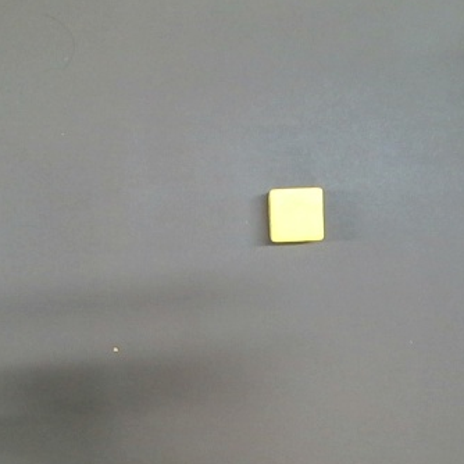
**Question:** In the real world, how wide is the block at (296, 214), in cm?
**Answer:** 5.3 cm wide.

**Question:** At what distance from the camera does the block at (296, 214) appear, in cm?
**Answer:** Roughly 50.3 cm.

